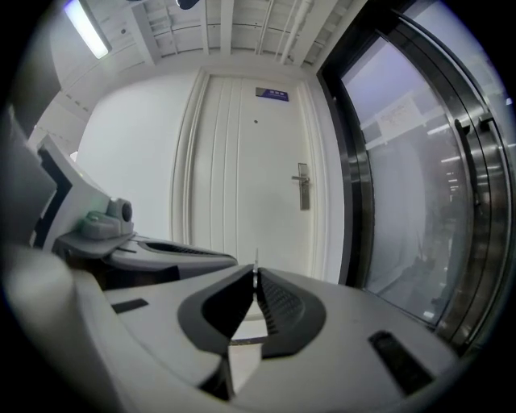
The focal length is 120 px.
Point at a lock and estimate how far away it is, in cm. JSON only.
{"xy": [303, 186], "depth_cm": 81.1}
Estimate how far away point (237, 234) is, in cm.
73.2
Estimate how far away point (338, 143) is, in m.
0.869
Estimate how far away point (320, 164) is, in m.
0.804
